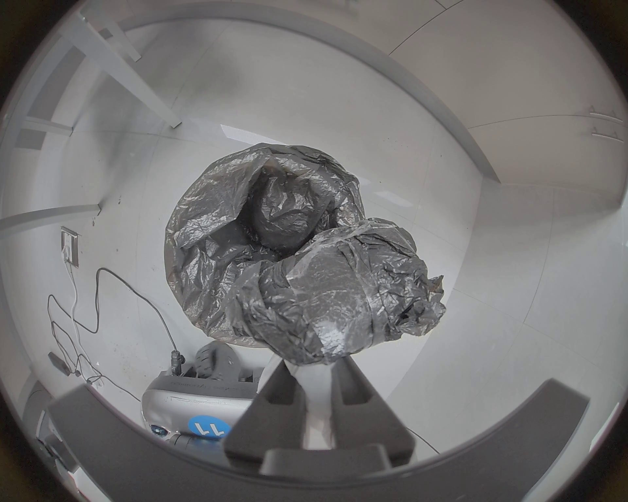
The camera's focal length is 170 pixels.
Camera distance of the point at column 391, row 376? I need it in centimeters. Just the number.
74.8
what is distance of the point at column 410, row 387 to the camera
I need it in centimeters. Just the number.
71.6
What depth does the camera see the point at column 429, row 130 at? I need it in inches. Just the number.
18.7
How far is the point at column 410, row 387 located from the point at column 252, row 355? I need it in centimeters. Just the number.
90.0
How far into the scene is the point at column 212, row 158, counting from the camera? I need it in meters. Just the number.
0.333
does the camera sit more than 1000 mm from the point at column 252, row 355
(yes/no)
No
